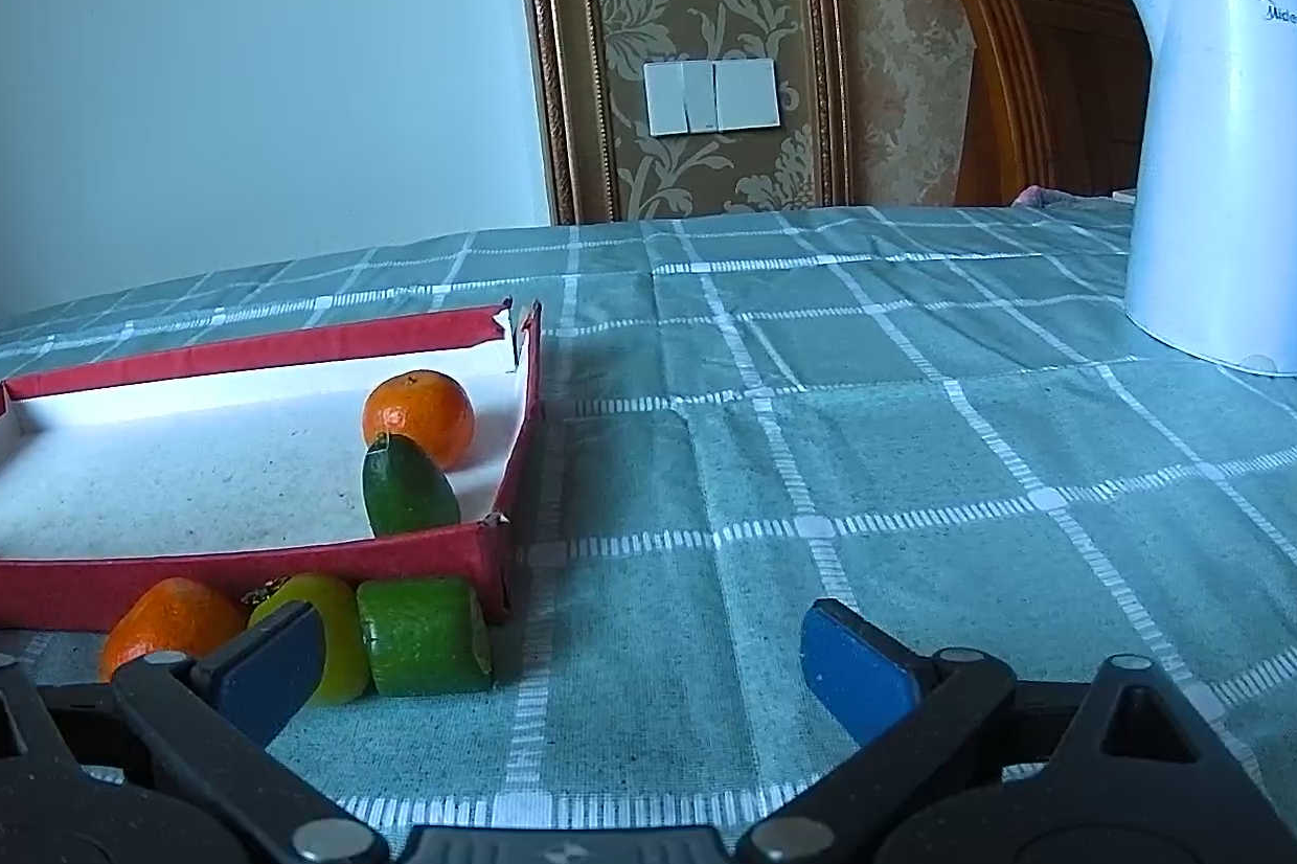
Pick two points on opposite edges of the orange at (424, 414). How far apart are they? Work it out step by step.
Physical size ≈ 4.4 cm
Edges: (369, 396), (473, 431)
Size in the image = √((473 − 369)² + (431 − 396)²) = 110 px
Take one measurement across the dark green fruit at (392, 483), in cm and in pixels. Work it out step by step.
Physical size ≈ 2.8 cm
Edges: (362, 489), (444, 474)
Size in the image = √((444 − 362)² + (489 − 474)²) = 83 px
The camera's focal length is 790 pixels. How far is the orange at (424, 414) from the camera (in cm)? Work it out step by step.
Distance from the camera = focal length × physical size ÷ size in the image = 790 × 4.4 ÷ 110 = 31.6 cm
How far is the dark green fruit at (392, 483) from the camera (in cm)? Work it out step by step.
Distance from the camera = focal length × physical size ÷ size in the image = 790 × 2.8 ÷ 83 = 26.7 cm
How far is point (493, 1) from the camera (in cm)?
85.7
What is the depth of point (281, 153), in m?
0.873
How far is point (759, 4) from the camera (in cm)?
85.6
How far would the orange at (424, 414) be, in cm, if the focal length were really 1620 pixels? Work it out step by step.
Distance from the camera = focal length × physical size ÷ size in the image = 1620 × 4.4 ÷ 110 = 64.8 cm
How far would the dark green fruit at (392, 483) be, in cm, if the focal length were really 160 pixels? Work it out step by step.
Distance from the camera = focal length × physical size ÷ size in the image = 160 × 2.8 ÷ 83 = 5.4 cm
